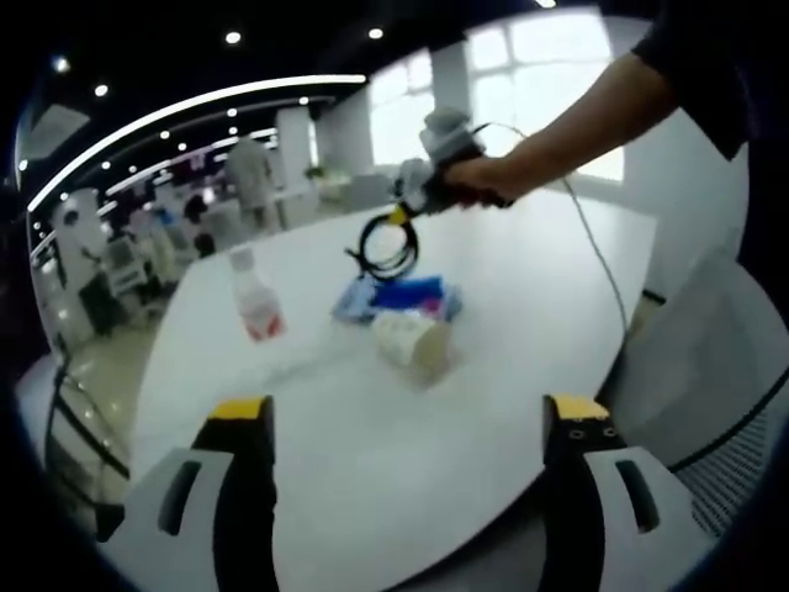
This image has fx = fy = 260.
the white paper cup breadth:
9 cm.
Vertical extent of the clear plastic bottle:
16 cm.
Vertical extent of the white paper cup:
6 cm.
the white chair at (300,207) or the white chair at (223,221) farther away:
The white chair at (300,207).
